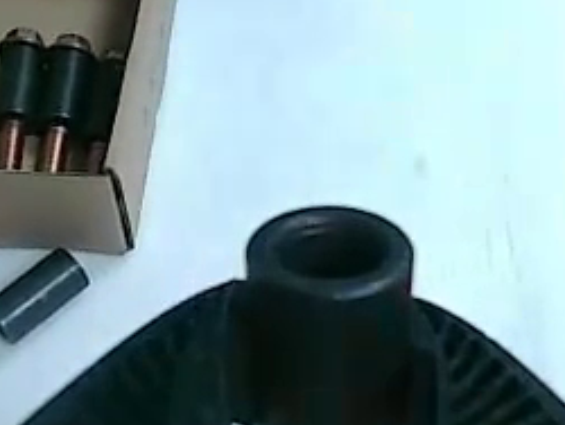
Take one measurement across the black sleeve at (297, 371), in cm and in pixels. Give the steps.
True size ≈ 2.3 cm
Edge pixels: (233, 371), (414, 371)
Apparent size = 414 − 233 = 181 px
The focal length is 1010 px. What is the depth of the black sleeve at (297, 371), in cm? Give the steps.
Distance = focal length × true size ÷ apparent size = 1010 × 2.3 ÷ 181 = 12.8 cm
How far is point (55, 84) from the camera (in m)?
0.403
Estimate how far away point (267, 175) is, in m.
0.405
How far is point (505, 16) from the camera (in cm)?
45.9
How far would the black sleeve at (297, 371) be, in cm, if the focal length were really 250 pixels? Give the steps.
Distance = focal length × true size ÷ apparent size = 250 × 2.3 ÷ 181 = 3.2 cm
